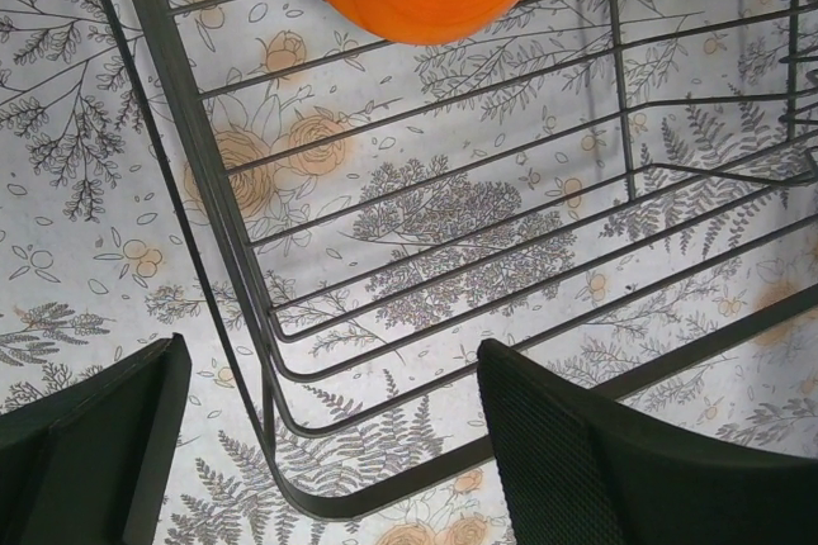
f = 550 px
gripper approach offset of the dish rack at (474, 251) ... 10.9 cm
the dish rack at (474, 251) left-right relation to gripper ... right
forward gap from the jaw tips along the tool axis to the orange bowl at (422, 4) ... 11.3 cm
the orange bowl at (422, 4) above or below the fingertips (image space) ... above
